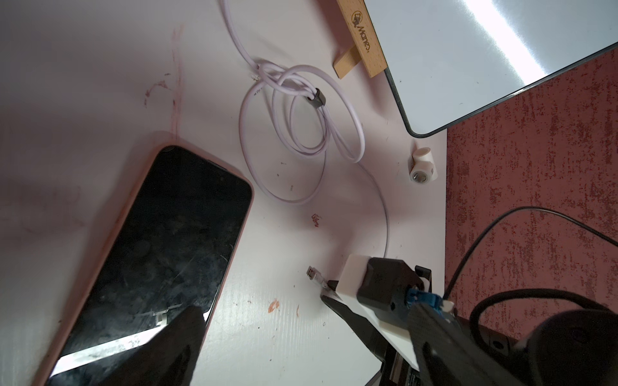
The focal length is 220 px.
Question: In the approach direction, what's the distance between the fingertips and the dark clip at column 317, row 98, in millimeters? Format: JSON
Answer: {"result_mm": 179}

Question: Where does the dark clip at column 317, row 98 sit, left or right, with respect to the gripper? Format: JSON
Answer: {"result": "right"}

